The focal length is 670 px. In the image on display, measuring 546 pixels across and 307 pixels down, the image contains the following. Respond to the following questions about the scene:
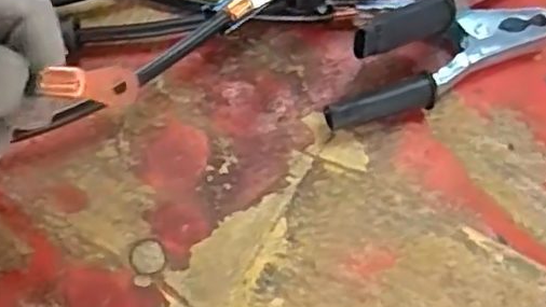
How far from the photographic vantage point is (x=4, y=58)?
23.7 centimetres

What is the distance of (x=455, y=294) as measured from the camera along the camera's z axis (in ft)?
1.166

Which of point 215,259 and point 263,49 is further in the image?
point 263,49

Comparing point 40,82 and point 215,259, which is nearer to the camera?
point 40,82

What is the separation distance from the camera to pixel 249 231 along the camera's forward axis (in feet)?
1.170

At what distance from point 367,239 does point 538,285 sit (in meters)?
0.092

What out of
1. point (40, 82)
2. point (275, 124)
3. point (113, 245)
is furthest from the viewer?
point (275, 124)

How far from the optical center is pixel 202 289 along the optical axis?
1.128 ft

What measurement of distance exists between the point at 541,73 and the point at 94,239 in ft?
0.911

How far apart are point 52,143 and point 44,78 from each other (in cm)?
12.8

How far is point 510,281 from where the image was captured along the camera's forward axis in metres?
0.361

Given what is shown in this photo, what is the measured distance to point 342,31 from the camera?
407mm

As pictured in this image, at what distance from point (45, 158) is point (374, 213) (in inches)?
7.15

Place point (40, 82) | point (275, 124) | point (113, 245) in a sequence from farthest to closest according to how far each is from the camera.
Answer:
point (275, 124), point (113, 245), point (40, 82)

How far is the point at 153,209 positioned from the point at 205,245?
33 mm

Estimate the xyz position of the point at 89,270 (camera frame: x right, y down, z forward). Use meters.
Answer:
(-0.095, 0.060, 0.340)

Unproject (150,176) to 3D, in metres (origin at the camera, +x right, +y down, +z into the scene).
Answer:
(-0.067, 0.012, 0.361)

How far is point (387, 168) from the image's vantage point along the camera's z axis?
0.378m

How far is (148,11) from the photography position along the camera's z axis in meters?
0.406

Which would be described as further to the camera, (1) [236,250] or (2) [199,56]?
(2) [199,56]

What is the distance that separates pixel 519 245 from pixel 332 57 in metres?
0.147

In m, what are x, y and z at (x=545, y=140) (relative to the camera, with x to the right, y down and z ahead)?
(0.156, -0.008, 0.394)

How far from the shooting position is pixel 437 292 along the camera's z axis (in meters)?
0.355
